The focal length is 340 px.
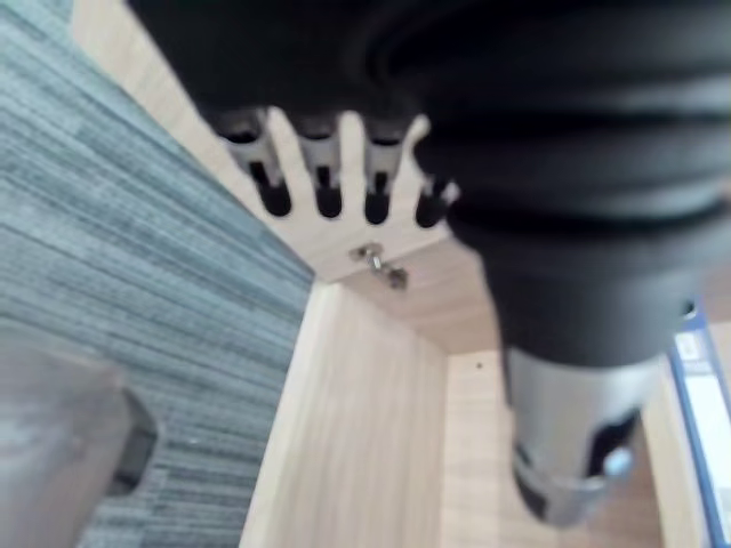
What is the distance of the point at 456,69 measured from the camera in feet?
0.15

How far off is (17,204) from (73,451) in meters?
0.41

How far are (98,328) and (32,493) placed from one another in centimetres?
37.6

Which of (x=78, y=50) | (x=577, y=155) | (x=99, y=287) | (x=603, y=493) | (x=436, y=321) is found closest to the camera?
(x=577, y=155)

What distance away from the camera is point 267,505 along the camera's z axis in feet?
1.41

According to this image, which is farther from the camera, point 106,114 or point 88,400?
point 106,114

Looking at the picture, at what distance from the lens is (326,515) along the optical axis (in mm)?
450

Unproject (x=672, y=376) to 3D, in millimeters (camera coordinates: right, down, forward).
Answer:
(289, 90, 332)

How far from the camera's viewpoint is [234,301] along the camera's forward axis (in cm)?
49.7

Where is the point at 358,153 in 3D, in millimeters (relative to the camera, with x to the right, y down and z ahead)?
(-16, -138, 368)

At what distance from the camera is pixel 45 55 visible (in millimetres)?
393

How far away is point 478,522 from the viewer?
0.57 metres

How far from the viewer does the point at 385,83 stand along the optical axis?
0.06 metres

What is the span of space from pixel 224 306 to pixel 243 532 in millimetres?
289

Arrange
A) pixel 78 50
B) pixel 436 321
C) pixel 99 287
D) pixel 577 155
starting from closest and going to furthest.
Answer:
pixel 577 155 < pixel 99 287 < pixel 78 50 < pixel 436 321

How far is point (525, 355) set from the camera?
0.07 m

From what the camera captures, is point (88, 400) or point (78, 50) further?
point (78, 50)

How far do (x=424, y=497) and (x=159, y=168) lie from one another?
0.65 meters

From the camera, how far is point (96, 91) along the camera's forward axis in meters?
0.43

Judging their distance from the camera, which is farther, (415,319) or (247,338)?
(415,319)

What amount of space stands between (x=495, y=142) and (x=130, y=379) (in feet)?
1.51

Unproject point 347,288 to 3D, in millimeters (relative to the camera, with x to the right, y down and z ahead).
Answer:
(-43, 8, 572)

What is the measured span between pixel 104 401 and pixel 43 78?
0.50 meters
